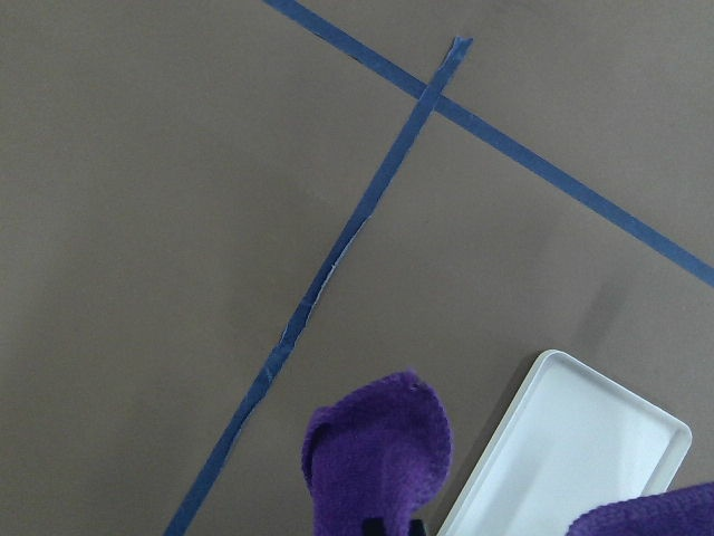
1. Under 100 mm from the camera, pixel [541, 504]?
[A] Yes [B] No
B
2. Tell me the distance from the viewpoint to pixel [132, 240].
[A] 518 mm [B] 283 mm
B
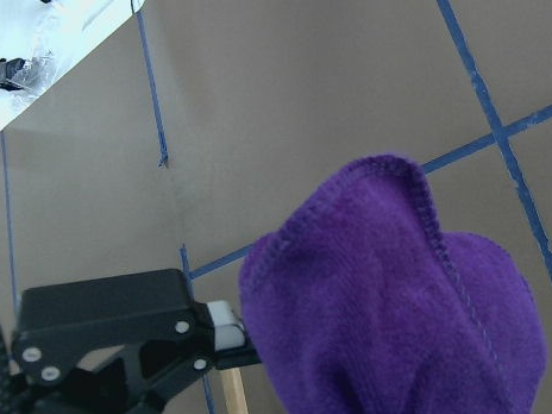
3. Under 900 mm from the camera, pixel [505, 221]?
[A] Yes [B] No
A
4. Tell me the distance from the viewpoint to pixel [29, 298].
[A] 460 mm [B] 220 mm
B
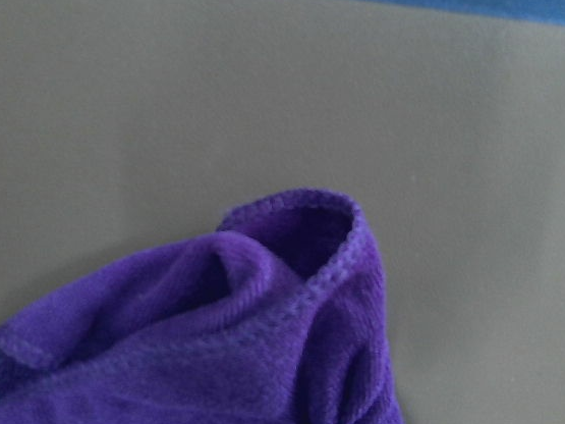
5. Under 200 mm from the camera, pixel [69, 102]?
[A] No [B] Yes
B
6. Tell me the distance from the viewpoint to pixel [308, 154].
[A] 301 mm [B] 146 mm
B
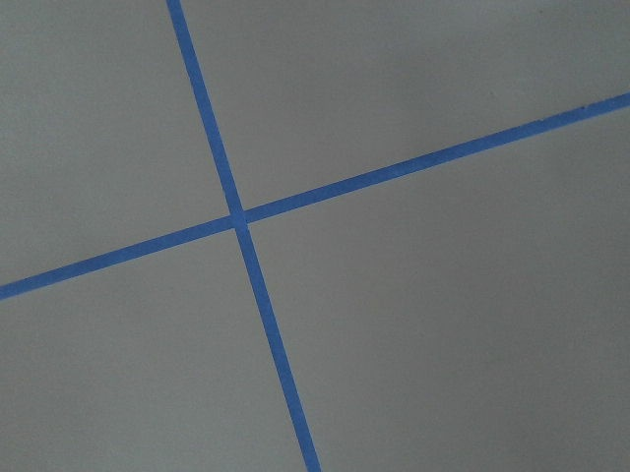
7. Under 800 mm from the camera, pixel [542, 409]?
[A] Yes [B] No
A
8. Tell me the distance from the viewpoint to pixel [528, 219].
[A] 518 mm [B] 345 mm
B
